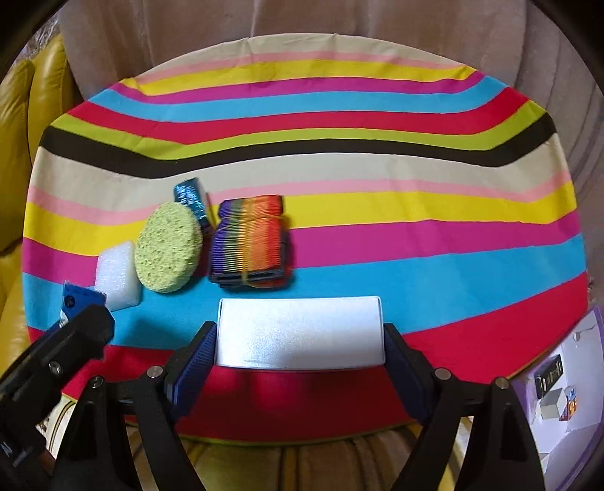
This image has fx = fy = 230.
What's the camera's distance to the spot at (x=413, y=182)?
about 24.5 cm
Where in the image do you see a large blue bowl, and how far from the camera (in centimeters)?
not visible
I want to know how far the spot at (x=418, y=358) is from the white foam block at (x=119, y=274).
about 22.8 cm
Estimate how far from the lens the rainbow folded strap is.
about 16.4 cm
